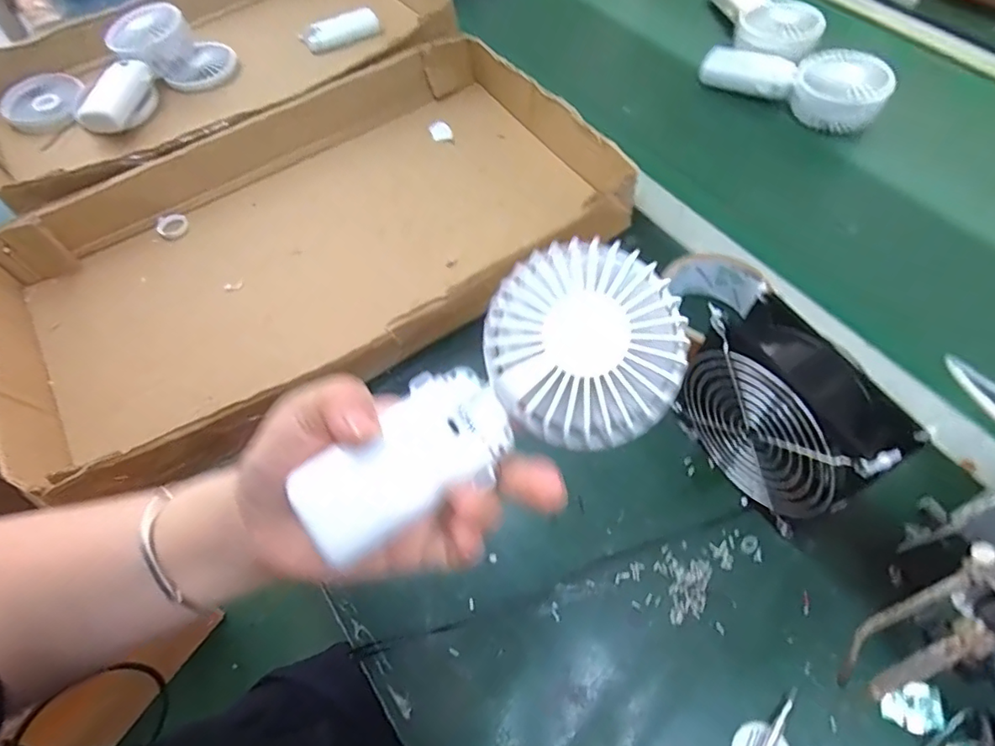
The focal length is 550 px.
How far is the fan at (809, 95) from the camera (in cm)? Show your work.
Edge pixels: (698, 77), (896, 84)
True span ≈ 21.3 cm
Apparent span = √((896 - 698)² + (84 - 77)²) = 198 px
Depth = focal length × true span / apparent span = 550 × 21.3 / 198 = 59.2 cm
